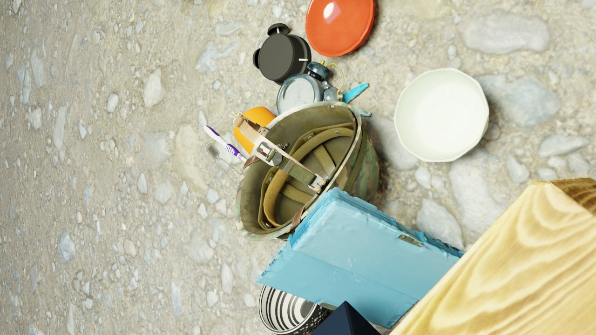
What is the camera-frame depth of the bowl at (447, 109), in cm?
54.5
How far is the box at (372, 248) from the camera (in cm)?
54.0
